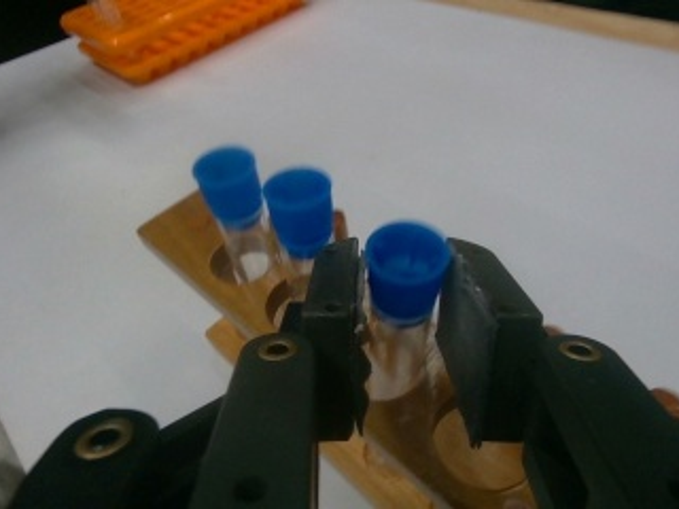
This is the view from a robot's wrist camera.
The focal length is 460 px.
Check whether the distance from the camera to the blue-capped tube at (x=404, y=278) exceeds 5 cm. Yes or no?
yes
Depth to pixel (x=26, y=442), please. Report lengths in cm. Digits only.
22
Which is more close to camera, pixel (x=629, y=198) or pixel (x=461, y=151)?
pixel (x=629, y=198)
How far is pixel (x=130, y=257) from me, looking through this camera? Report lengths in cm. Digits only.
29
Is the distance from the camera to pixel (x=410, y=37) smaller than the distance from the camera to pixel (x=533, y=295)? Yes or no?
no
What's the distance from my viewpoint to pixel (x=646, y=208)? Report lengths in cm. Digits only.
25
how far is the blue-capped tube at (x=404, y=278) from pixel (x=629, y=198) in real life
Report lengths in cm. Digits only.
24
